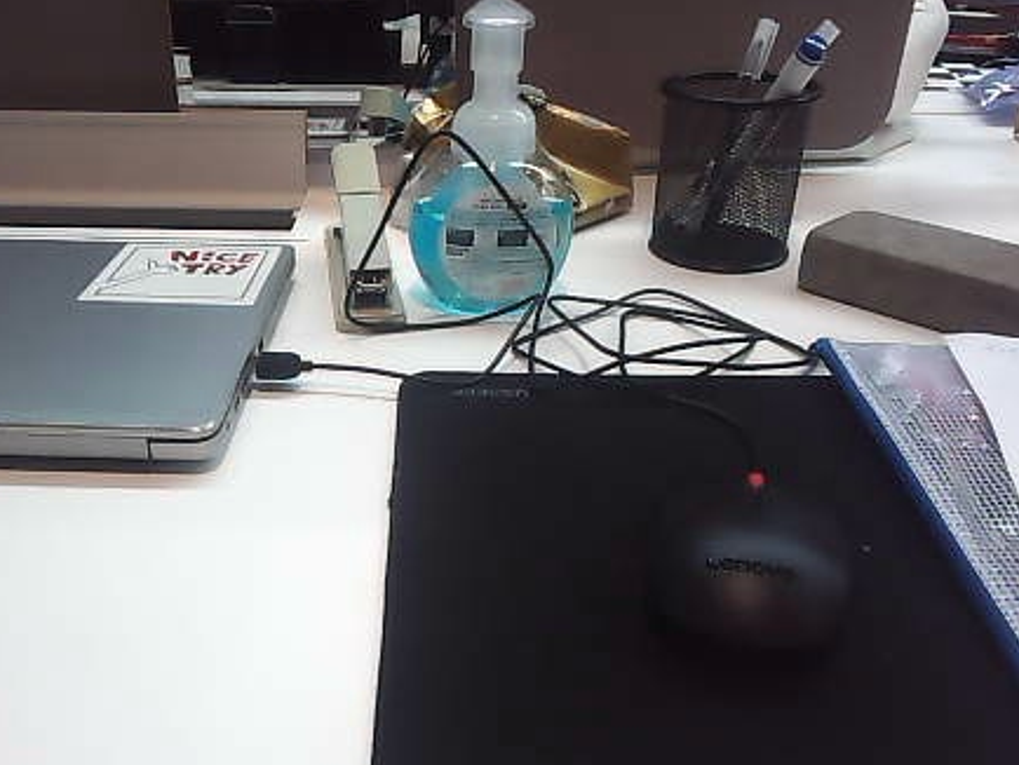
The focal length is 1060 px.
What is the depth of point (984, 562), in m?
0.362
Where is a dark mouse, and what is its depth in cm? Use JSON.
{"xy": [747, 571], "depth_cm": 33.1}
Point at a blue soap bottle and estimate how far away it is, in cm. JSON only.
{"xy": [482, 263], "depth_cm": 56.7}
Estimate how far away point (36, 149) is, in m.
0.771
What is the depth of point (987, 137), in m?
0.922
